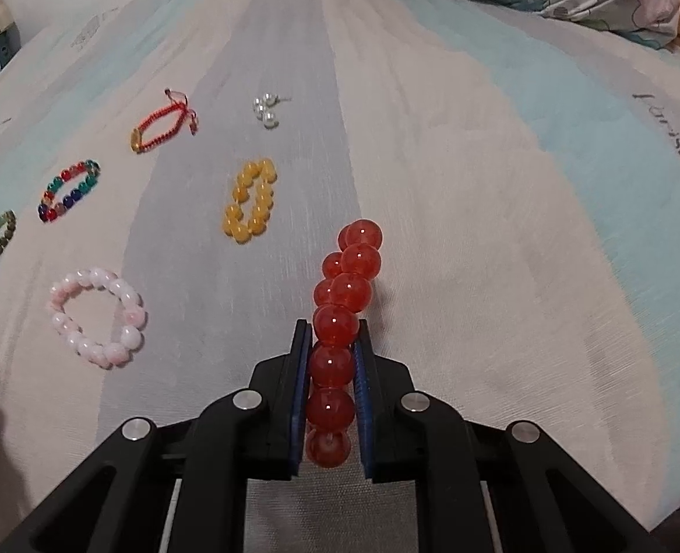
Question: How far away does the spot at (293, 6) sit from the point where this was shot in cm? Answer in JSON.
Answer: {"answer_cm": 51.0}

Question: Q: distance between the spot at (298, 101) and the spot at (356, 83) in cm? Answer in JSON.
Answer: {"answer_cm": 5.7}

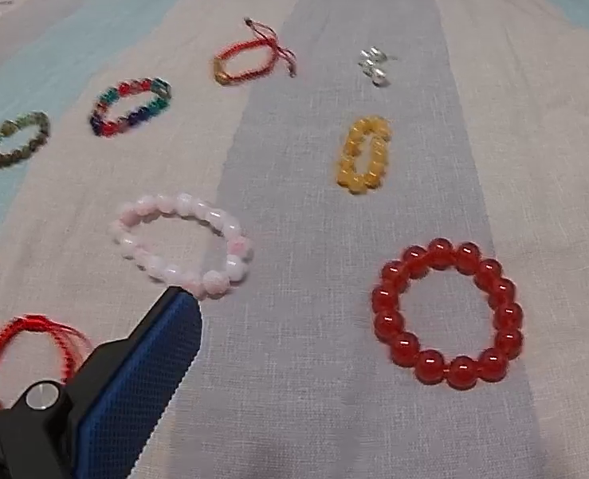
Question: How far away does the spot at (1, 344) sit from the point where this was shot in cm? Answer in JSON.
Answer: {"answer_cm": 21.5}

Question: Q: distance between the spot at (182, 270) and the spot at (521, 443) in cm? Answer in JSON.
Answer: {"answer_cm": 17.0}

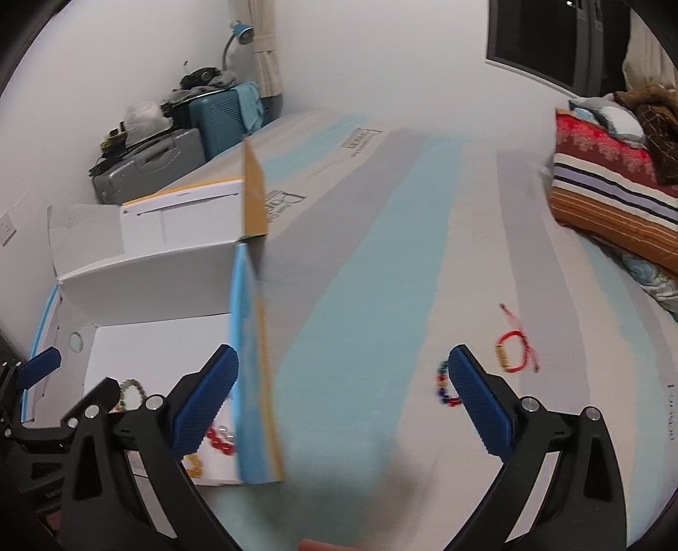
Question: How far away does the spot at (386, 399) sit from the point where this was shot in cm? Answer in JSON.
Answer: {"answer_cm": 25.9}

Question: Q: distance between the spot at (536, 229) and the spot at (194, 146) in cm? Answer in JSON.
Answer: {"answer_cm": 118.5}

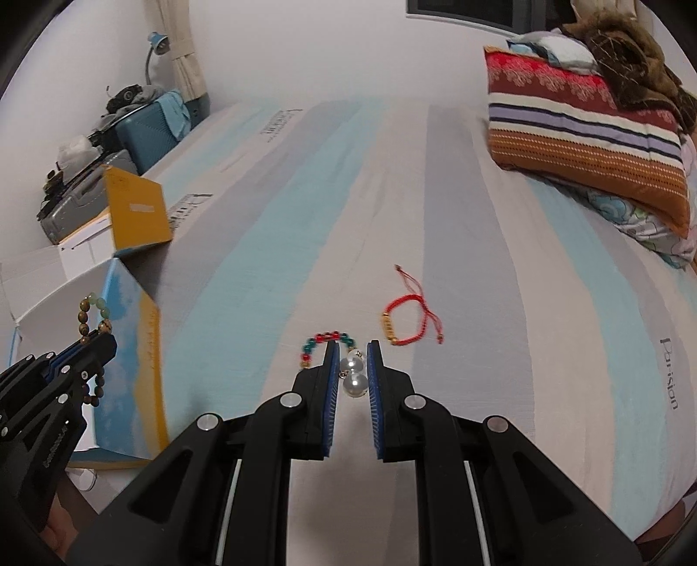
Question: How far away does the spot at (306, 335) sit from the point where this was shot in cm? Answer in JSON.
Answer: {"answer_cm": 29.7}

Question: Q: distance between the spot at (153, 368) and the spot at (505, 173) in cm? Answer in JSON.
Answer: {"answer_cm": 83.0}

